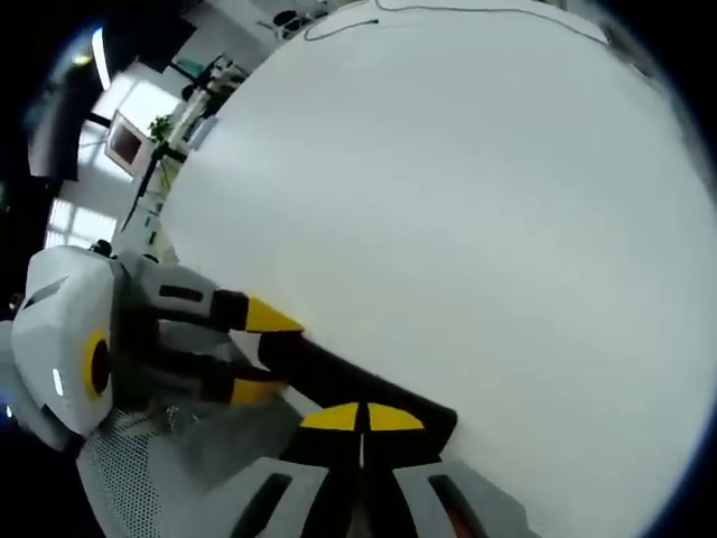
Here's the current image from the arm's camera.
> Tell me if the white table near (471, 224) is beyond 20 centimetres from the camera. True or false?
False.
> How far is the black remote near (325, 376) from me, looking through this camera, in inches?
5.6
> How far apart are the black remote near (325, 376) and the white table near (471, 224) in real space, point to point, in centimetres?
13.1
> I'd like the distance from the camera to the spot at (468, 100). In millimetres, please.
140
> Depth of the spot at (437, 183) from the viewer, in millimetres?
143
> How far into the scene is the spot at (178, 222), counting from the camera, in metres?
0.362
